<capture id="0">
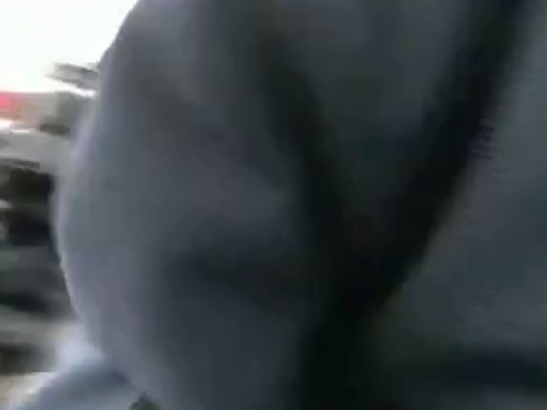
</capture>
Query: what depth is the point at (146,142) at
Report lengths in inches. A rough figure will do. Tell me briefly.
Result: 3in or so.
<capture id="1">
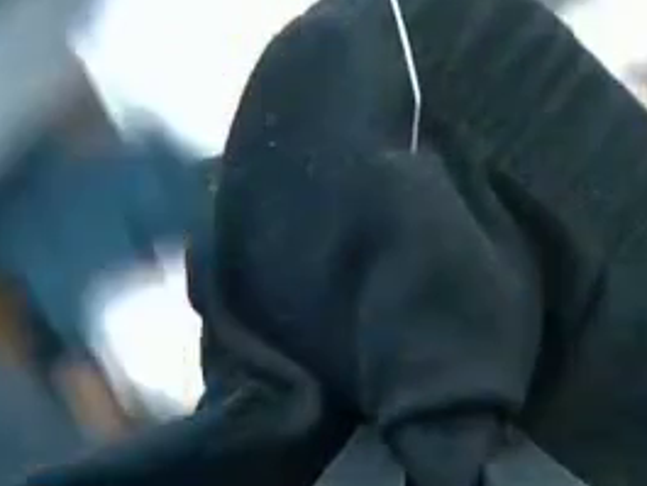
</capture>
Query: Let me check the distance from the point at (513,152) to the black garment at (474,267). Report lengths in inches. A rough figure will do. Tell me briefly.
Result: Somewhere around 1in.
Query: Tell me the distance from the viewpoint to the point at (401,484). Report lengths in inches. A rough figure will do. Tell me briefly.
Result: About 3in.
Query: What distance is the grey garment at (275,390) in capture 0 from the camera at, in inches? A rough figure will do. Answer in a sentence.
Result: Its depth is about 3in.
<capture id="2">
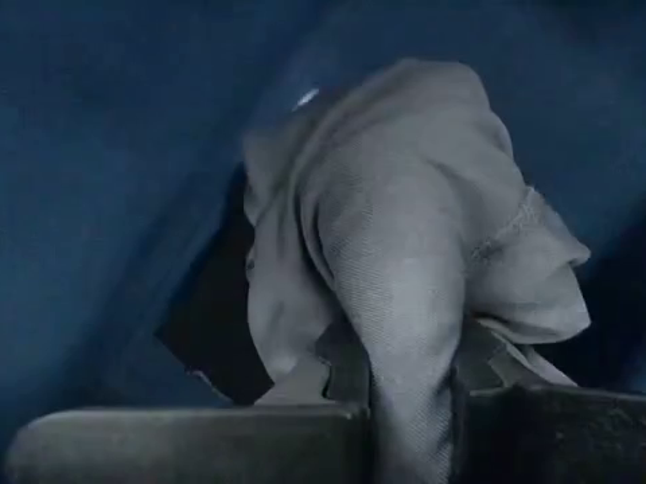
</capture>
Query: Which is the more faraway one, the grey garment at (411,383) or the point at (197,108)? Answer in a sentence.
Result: The point at (197,108) is farther.
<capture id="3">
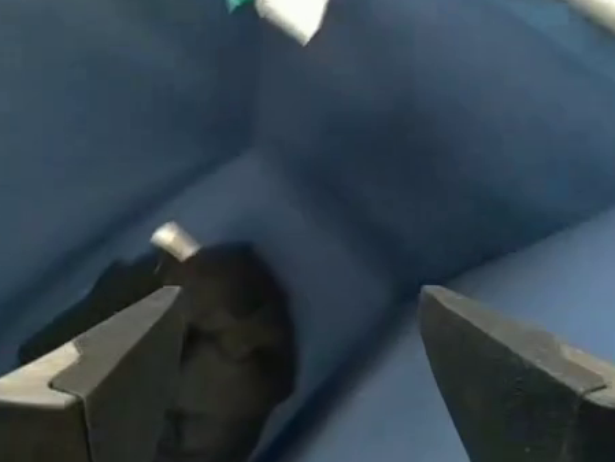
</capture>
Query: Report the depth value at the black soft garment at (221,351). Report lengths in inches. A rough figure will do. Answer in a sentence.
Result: I'd say 12in.
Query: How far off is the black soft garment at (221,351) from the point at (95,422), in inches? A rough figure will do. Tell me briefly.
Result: Close to 9in.
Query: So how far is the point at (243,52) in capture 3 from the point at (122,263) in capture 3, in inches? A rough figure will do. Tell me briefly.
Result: Somewhere around 8in.
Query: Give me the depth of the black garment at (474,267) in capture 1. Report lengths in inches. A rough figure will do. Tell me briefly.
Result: Looks like 4in.
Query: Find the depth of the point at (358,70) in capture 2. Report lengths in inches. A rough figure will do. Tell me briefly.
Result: Close to 9in.
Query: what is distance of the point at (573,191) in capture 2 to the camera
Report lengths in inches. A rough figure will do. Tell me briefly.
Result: Approximately 9in.
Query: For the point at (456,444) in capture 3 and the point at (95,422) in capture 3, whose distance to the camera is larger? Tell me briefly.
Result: Probably the point at (456,444) in capture 3.
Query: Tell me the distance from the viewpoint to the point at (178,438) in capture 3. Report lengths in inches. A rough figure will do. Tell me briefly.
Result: 11in or so.
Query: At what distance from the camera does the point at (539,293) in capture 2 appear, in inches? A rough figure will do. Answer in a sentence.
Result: The point at (539,293) in capture 2 sits about 4in away.
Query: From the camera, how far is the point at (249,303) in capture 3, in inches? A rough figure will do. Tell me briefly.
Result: Around 13in.
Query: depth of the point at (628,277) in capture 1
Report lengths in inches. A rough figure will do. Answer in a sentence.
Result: That's 5in.
